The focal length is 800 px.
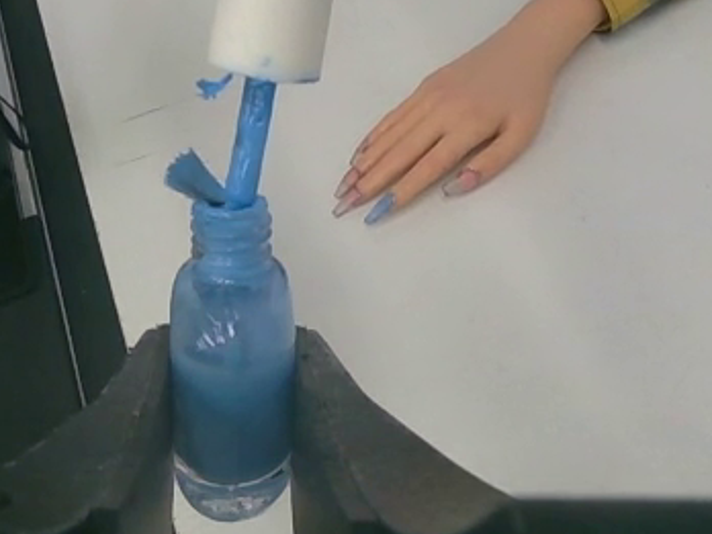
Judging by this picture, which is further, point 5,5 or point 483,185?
point 5,5

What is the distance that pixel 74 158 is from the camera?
585mm

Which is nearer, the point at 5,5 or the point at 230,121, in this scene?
the point at 230,121

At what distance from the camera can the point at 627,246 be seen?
1.726ft

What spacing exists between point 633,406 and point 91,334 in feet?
1.09

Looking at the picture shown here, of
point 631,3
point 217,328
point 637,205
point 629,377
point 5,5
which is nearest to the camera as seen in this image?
point 217,328

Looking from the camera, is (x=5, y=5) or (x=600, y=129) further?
(x=5, y=5)

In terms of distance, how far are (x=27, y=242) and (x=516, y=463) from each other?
1.156 ft

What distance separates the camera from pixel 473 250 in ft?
1.73

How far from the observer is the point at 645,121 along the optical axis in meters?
0.58

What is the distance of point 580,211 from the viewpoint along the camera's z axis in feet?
1.77

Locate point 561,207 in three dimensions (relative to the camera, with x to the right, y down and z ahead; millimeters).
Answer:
(132, -39, 544)

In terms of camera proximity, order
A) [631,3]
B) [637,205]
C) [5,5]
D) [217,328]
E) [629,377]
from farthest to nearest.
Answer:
[5,5] > [631,3] > [637,205] > [629,377] > [217,328]

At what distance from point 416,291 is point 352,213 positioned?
0.07 metres

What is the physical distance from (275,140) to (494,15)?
202 mm

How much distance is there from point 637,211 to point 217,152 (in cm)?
28.7

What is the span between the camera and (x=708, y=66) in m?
0.60

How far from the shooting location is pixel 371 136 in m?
0.57

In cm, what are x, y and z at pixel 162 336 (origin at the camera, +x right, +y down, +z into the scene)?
(-3.5, 1.2, 14.0)

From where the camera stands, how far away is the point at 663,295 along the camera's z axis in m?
0.51

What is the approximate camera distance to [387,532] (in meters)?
0.06

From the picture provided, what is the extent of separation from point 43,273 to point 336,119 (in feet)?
0.78

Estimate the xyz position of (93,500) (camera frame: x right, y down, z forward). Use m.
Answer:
(-0.025, 0.022, 0.074)
